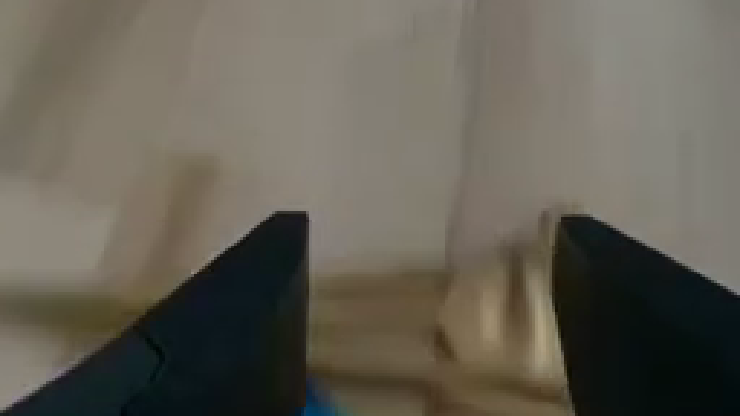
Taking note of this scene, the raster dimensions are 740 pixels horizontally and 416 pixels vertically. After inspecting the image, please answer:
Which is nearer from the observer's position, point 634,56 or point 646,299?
point 646,299

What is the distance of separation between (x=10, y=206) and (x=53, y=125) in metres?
0.030

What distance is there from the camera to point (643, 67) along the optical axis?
13.42 inches

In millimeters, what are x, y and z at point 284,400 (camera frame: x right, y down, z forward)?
(-8, 18, 90)

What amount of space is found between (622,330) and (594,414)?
0.012 meters

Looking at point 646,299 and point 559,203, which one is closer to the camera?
point 646,299

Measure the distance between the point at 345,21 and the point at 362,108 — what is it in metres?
0.040

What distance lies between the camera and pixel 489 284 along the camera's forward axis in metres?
0.275

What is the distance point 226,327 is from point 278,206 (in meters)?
0.199

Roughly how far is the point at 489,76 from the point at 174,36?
0.108 meters

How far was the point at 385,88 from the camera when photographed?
0.310 meters

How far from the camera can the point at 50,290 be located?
0.246 meters

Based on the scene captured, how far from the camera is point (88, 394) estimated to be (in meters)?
0.066

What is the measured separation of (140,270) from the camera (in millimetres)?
254

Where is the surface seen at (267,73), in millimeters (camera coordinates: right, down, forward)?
(-34, -44, 302)

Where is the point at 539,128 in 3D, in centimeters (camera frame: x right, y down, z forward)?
(5.6, -2.7, 31.3)

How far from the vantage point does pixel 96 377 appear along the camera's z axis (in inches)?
2.68

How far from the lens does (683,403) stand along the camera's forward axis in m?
0.076

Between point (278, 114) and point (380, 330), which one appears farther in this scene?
point (278, 114)

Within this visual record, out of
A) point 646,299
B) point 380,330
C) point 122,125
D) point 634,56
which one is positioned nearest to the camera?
point 646,299

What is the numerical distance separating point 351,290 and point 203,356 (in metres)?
0.193

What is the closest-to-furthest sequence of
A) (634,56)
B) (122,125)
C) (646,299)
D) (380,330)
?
(646,299) → (380,330) → (122,125) → (634,56)

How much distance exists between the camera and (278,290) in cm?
8.5
